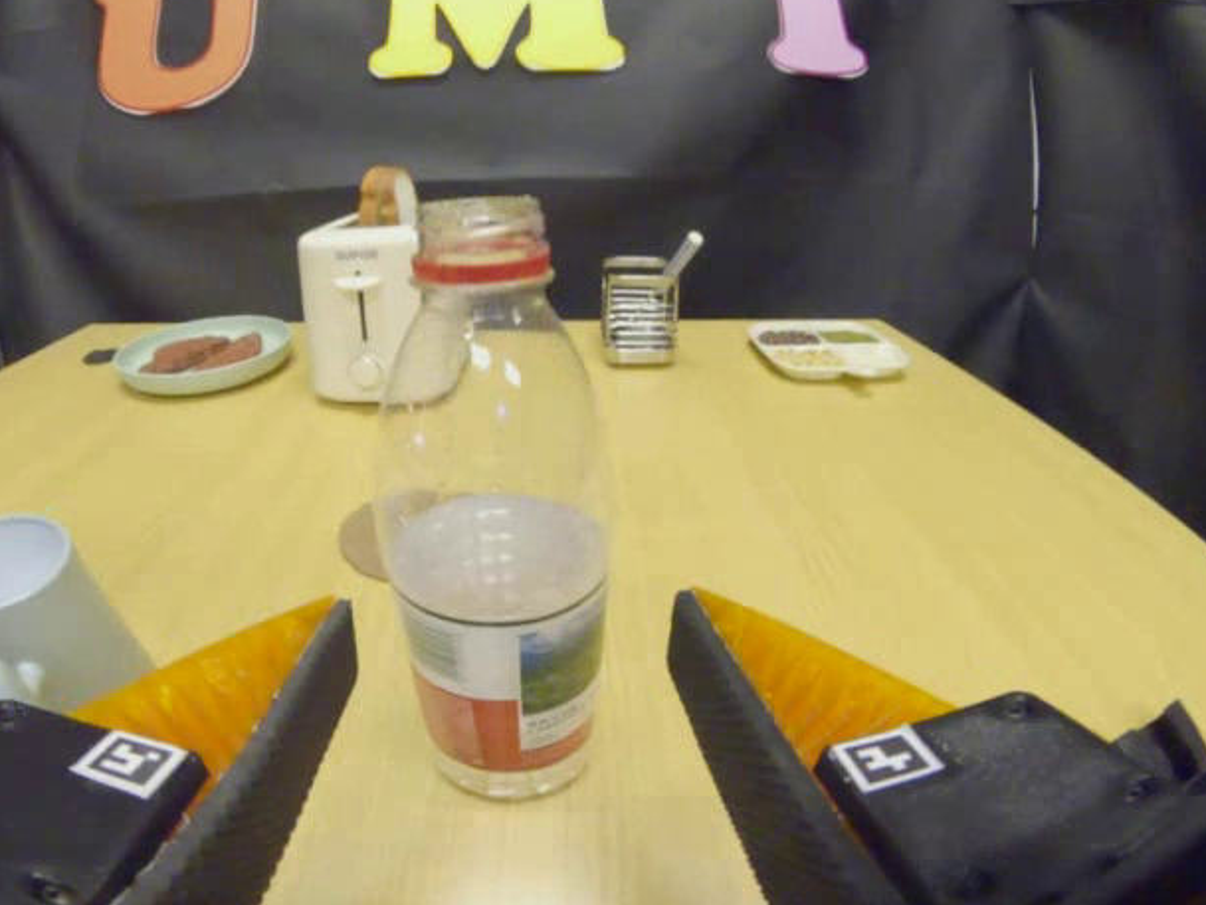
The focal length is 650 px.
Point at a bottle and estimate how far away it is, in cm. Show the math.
Position in the image: (494, 537)
Opposite edges: (374, 503), (604, 492)
Size in the image = sqrt((604 - 374)^2 + (503 - 492)^2) = 230 px
Actual size ≈ 5.9 cm
Distance from the camera = focal length * actual size / size in the image = 650 * 5.9 / 230 = 16.7 cm
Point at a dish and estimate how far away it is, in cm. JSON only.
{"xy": [810, 349], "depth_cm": 59.3}
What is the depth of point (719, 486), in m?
0.41
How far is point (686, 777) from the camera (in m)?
0.20
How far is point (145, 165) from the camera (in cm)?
82.0
